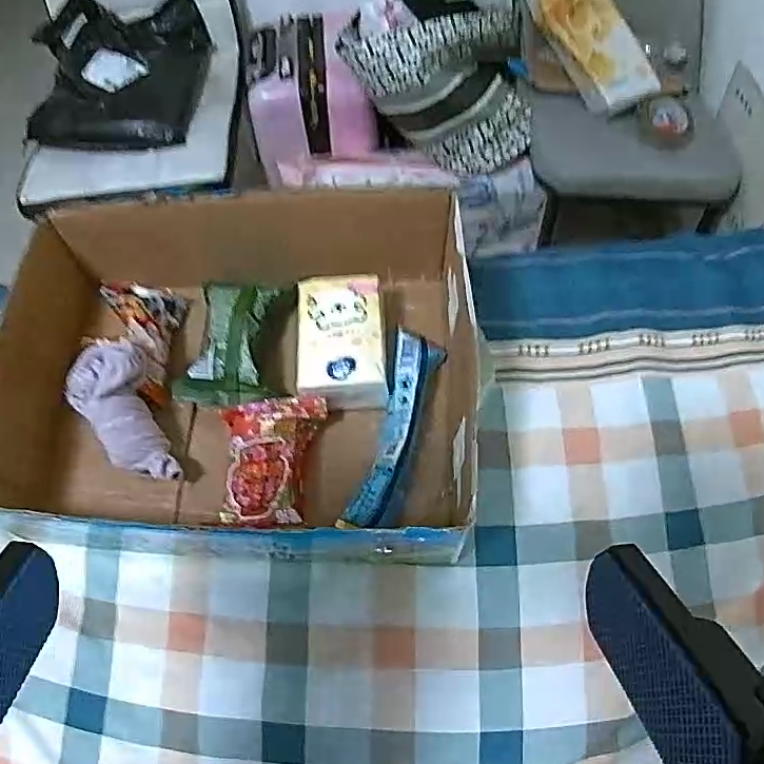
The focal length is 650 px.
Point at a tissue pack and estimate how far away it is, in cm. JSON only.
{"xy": [341, 339], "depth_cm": 46.6}
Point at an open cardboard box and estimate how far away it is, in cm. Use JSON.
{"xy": [7, 366], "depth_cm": 44.6}
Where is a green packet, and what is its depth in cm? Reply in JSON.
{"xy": [233, 334], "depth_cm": 47.8}
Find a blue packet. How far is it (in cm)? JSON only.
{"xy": [398, 428], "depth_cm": 45.0}
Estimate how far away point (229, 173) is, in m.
1.091
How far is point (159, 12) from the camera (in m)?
1.128
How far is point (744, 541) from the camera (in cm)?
38.9
